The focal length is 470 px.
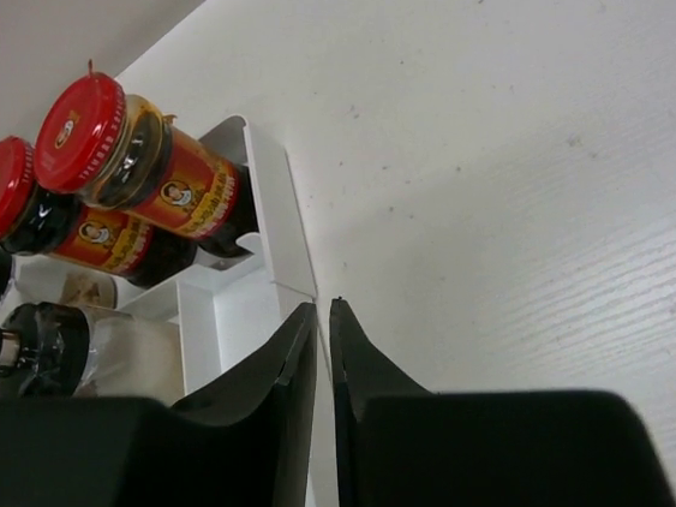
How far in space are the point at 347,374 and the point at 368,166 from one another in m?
0.232

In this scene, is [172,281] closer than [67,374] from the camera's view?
No

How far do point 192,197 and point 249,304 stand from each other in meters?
0.083

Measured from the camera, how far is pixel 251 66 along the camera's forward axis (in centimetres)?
40.3

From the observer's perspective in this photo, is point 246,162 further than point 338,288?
Yes

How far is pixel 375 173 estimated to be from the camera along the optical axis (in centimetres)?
29.9

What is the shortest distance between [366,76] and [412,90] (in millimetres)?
42

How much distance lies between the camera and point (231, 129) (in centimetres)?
33.0

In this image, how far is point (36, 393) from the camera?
9.09 inches

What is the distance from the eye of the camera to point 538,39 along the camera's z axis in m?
0.268

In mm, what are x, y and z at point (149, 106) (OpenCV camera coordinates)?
(-100, -78, 249)

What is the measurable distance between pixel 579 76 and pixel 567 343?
142mm

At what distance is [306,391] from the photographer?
11.1 centimetres

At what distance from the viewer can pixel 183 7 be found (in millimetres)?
509

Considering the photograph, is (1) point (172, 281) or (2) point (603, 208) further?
(1) point (172, 281)

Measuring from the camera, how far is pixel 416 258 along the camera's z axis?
0.876ft

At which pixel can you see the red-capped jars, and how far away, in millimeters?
(183, 188), 264 millimeters

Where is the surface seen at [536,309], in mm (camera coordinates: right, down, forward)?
(95, 27, 225)
